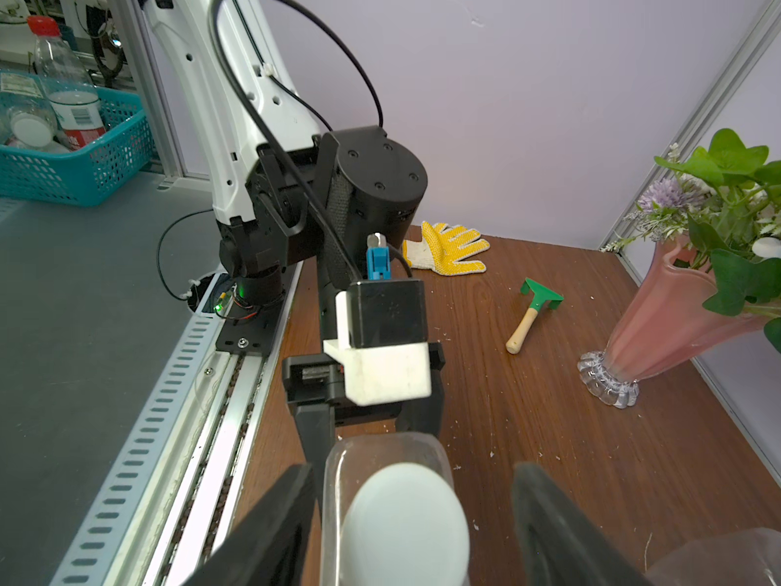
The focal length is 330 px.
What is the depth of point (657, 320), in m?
0.401
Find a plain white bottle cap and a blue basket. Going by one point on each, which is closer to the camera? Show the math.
Plain white bottle cap: at (404, 529), depth ≈ 8.8 cm
Blue basket: at (77, 177), depth ≈ 56.5 cm
Depths: 8.8 < 56.5
Closer to the camera: plain white bottle cap
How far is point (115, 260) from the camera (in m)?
0.535
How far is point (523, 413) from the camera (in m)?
0.472
